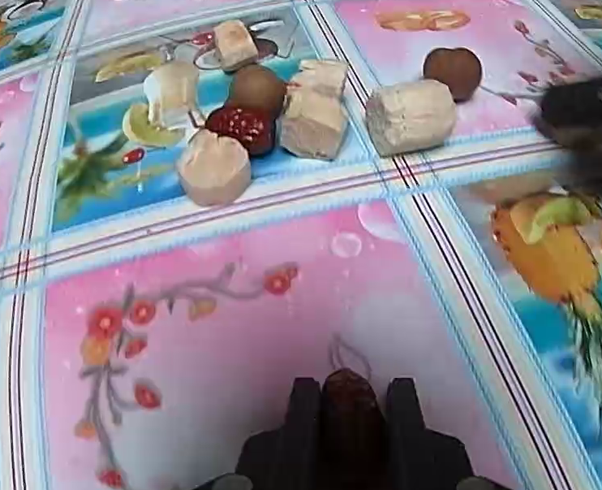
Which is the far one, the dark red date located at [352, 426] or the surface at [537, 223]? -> The surface at [537, 223].
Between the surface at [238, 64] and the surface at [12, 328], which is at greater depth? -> The surface at [238, 64].
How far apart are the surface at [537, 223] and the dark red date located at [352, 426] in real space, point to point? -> 3.8 inches.
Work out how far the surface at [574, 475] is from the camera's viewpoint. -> 4.2 inches.
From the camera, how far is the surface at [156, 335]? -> 5.6 inches.
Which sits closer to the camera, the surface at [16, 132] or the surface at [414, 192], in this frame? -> The surface at [414, 192].
